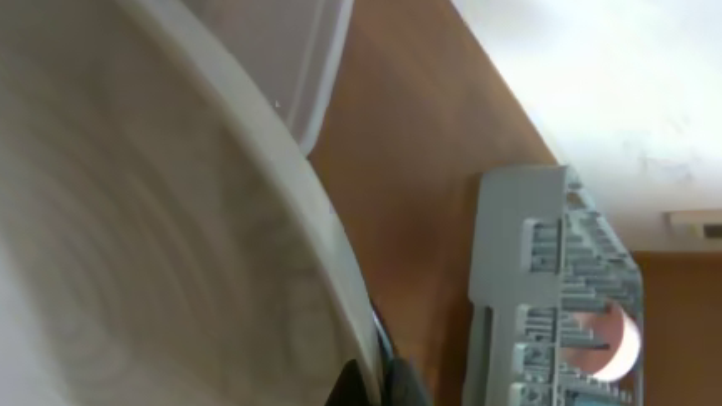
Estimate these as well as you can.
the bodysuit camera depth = not found
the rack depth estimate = 57.2 cm
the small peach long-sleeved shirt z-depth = not found
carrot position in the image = not visible
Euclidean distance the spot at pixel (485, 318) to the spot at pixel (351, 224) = 23.6 cm
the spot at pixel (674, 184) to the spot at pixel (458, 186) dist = 53.5 cm
